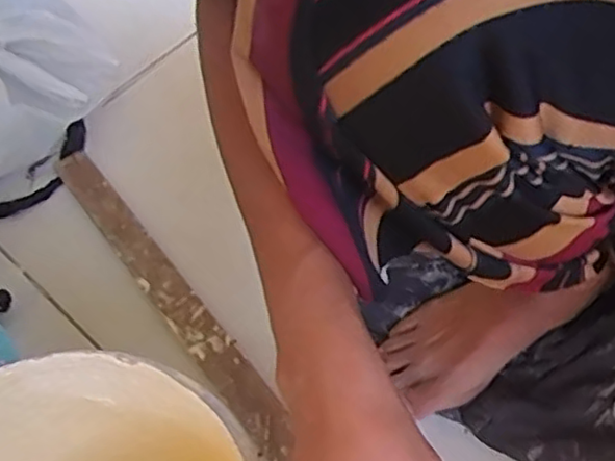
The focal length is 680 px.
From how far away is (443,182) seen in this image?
234mm

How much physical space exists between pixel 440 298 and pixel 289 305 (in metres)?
0.288

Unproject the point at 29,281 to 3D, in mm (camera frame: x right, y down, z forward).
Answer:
(-254, 47, 627)

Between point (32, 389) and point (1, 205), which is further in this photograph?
point (1, 205)

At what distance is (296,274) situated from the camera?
284mm

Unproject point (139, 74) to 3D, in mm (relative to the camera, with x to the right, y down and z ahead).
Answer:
(-180, -168, 744)

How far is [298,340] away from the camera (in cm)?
27.7

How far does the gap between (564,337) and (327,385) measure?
0.299m

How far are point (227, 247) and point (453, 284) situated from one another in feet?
0.748

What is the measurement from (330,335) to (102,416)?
21.1cm

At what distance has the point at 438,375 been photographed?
50.0 cm

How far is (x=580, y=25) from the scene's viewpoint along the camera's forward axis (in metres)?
0.186

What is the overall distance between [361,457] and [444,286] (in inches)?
12.82

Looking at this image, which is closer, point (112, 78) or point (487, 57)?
point (487, 57)

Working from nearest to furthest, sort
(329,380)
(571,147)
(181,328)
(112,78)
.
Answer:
(571,147)
(329,380)
(181,328)
(112,78)

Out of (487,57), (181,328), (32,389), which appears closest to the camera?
(487,57)

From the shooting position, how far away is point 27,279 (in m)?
0.630

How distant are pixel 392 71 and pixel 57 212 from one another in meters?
0.538

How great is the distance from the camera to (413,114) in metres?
0.208

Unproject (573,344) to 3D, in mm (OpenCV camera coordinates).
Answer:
(196, 84, 495)

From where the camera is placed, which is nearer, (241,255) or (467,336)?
(467,336)

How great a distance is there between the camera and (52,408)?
1.291ft

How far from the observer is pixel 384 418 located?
10.12 inches
